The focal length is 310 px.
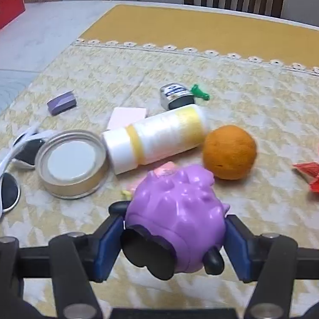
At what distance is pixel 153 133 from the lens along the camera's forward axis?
308mm

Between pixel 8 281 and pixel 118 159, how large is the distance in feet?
0.77

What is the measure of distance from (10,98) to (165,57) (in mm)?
249

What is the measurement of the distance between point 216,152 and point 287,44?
13.28 inches

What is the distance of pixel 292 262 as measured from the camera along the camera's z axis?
0.08 meters

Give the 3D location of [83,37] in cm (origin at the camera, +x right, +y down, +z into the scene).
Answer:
(-14.2, -22.3, 54.5)

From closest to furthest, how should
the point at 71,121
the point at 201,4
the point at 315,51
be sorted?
the point at 71,121
the point at 315,51
the point at 201,4

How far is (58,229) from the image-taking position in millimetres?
287

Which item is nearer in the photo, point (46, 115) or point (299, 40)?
point (46, 115)

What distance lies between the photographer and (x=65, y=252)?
0.286 feet

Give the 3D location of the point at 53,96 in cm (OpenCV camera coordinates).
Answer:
(-15.3, -9.0, 43.0)

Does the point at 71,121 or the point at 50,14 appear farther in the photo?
the point at 50,14

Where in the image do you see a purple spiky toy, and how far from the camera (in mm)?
(177, 205), 129 mm

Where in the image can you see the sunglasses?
(4,191)

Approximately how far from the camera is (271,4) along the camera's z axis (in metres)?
1.01

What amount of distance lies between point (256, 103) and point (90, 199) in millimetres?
242

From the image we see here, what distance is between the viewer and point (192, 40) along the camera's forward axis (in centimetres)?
51.5

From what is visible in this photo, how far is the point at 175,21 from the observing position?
0.57 metres

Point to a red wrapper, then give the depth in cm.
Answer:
(317, 176), 28.7 cm

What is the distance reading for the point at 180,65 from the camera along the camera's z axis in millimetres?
464
